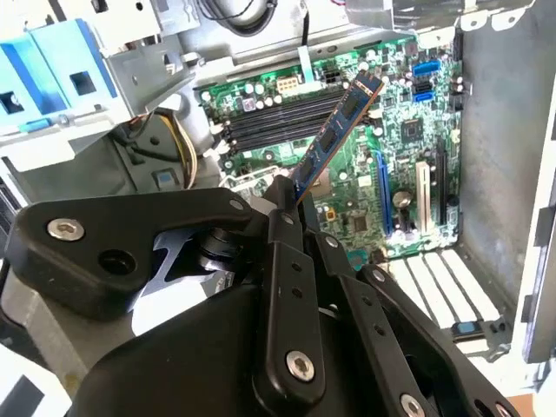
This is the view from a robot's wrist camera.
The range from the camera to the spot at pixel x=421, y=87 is 316 mm.
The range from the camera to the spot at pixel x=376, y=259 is 406 mm.
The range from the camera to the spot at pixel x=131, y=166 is 377 mm.
